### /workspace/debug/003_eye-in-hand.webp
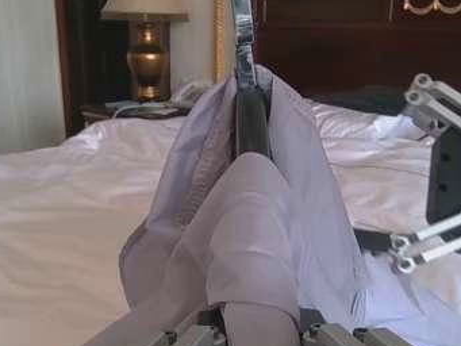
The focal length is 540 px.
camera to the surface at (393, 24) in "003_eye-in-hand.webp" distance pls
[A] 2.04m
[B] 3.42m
A
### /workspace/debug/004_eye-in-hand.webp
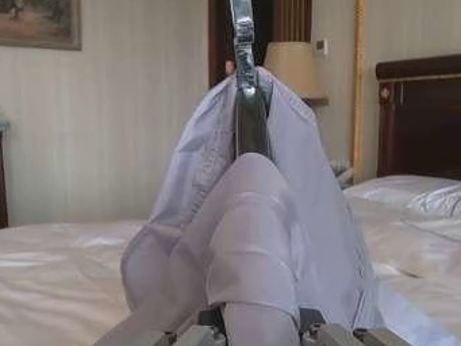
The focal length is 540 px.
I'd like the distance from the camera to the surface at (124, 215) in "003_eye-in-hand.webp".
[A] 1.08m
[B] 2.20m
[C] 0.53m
A
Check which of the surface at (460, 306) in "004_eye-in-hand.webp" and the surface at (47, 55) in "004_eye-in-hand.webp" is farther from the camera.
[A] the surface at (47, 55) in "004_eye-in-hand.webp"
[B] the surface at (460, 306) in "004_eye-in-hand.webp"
A
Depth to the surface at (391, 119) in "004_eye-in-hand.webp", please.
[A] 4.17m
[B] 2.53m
B
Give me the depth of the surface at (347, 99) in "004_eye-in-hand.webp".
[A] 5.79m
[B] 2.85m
B
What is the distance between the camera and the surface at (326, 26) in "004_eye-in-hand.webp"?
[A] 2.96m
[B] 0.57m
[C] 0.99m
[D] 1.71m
A
